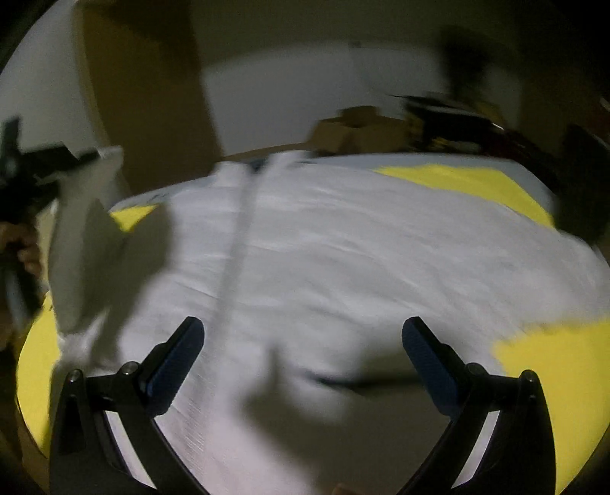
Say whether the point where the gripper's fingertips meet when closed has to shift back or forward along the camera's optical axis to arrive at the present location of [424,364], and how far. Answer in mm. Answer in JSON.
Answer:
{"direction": "back", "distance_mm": 50}

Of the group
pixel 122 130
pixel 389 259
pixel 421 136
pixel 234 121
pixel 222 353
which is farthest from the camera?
pixel 234 121

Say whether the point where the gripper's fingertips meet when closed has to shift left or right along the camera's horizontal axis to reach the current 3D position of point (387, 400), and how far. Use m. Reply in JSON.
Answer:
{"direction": "right", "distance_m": 0.059}

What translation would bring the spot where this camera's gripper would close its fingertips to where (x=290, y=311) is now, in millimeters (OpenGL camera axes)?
(-12, -18, -78)

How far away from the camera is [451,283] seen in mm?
197

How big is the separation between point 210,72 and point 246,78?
30.6 cm

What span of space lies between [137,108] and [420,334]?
4.162ft

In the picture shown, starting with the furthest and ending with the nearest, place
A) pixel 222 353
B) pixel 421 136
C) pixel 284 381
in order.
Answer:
pixel 421 136 > pixel 222 353 > pixel 284 381

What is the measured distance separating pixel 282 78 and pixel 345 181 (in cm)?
151.1

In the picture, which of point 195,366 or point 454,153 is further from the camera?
point 454,153

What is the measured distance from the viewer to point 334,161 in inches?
21.18

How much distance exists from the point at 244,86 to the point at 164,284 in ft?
5.619

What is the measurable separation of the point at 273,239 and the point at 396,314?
0.589ft

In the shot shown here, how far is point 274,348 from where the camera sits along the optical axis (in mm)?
179

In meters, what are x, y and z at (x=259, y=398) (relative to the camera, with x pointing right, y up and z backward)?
(-0.032, -0.109, -0.148)

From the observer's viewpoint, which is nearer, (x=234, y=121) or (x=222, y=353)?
(x=222, y=353)

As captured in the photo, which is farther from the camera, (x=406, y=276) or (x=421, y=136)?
(x=421, y=136)

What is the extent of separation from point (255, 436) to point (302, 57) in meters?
1.847

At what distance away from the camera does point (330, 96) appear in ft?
4.678

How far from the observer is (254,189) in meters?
0.397

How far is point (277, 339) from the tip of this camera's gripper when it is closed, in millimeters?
71

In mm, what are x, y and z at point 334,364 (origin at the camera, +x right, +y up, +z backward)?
(24, -85, -161)

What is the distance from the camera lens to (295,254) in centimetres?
27.0

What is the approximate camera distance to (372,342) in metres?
0.171

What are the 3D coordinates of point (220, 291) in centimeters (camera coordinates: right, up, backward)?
(-9.4, -4.6, -25.6)

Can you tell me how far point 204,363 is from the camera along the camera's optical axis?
181 mm

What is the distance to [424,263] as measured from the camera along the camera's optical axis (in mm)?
225
